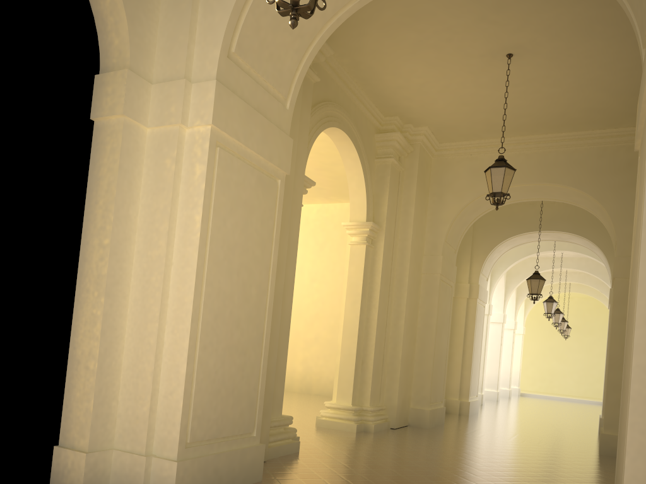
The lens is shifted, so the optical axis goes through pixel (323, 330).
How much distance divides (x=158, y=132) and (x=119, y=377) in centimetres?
240

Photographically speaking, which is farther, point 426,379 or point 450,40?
point 426,379

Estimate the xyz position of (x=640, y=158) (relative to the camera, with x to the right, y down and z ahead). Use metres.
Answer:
(2.61, -1.41, 4.55)

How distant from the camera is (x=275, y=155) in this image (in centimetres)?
617

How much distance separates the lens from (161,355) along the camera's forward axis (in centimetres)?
525

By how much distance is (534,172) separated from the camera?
1204 centimetres

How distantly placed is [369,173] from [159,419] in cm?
774

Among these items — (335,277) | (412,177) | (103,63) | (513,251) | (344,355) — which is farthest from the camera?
(513,251)

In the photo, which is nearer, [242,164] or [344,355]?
[242,164]

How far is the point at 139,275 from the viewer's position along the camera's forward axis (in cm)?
534

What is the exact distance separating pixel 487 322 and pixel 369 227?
1200 centimetres

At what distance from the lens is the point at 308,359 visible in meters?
19.2

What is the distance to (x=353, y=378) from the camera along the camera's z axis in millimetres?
11276

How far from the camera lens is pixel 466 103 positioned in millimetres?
10739

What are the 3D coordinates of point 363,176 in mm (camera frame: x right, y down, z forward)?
(815, -3086, 11065)

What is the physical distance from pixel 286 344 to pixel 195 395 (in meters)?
3.07

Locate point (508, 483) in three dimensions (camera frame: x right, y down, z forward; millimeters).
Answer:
(2499, 2076, 7456)

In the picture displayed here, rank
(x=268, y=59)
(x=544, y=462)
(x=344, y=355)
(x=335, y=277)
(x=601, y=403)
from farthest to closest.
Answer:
(x=601, y=403), (x=335, y=277), (x=344, y=355), (x=544, y=462), (x=268, y=59)

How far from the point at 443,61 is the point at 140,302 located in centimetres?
696

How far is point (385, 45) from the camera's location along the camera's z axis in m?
8.99

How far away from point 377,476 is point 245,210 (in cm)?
377

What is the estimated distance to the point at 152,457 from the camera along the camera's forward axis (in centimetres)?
516

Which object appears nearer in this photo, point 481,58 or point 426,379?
point 481,58
